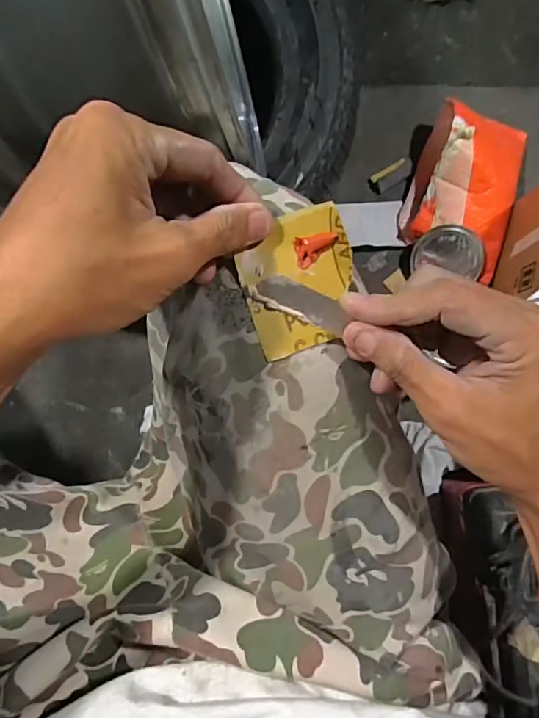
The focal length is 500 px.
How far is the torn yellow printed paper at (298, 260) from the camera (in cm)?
25.8
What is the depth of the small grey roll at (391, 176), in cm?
71.5
